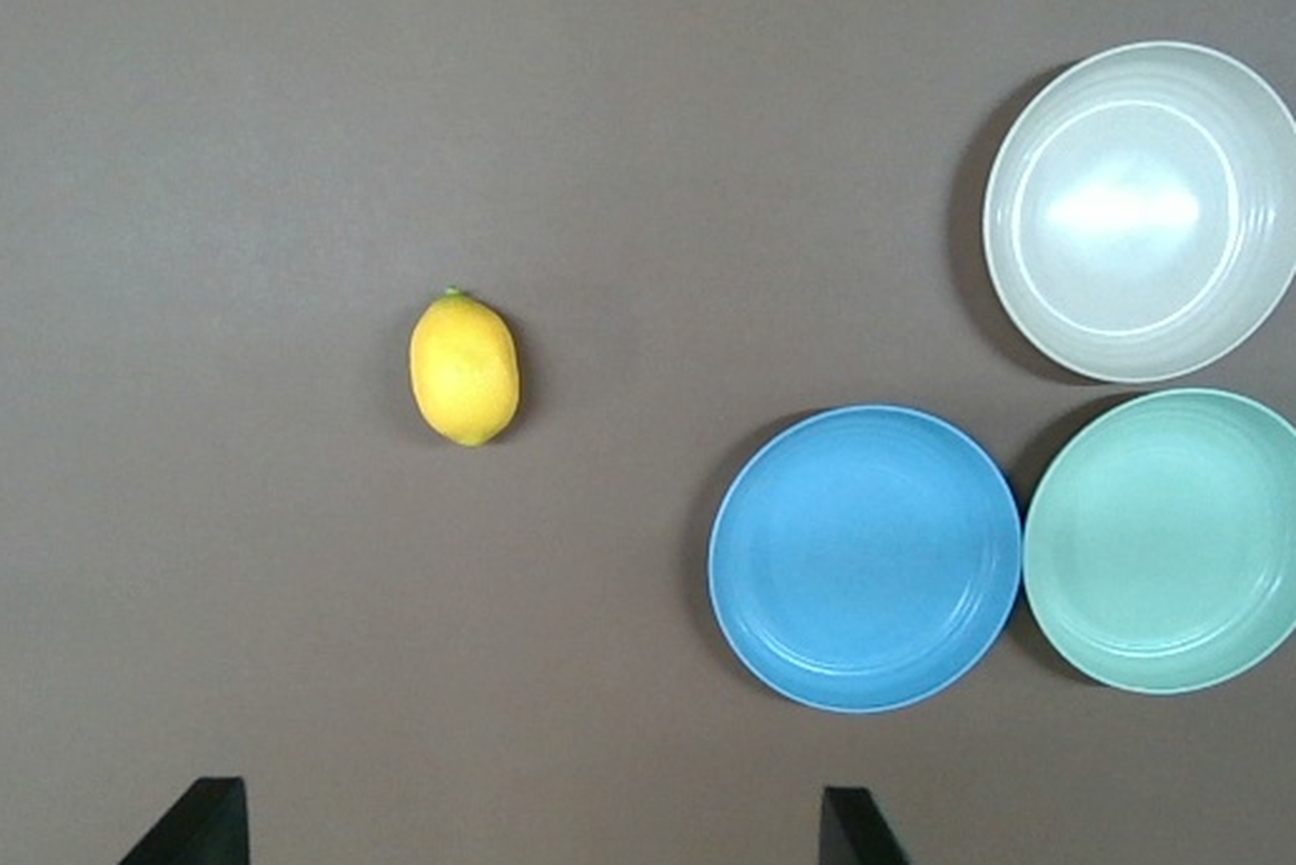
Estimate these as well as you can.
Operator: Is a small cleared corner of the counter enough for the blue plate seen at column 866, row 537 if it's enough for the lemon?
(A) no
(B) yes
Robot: (A)
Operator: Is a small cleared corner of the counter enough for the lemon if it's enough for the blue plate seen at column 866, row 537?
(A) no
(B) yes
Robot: (B)
